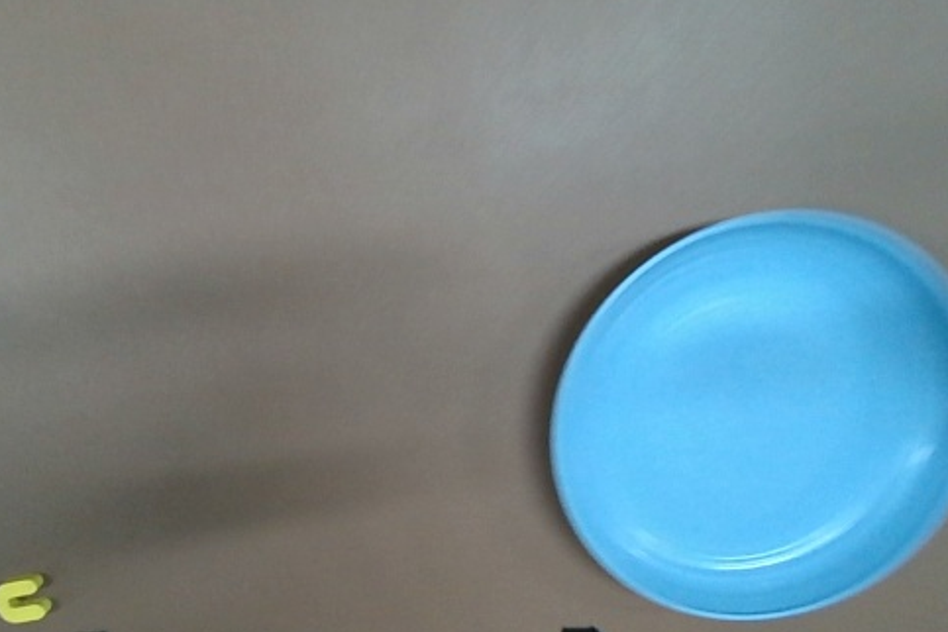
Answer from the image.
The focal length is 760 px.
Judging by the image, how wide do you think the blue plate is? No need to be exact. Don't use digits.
Two hundred millimetres.
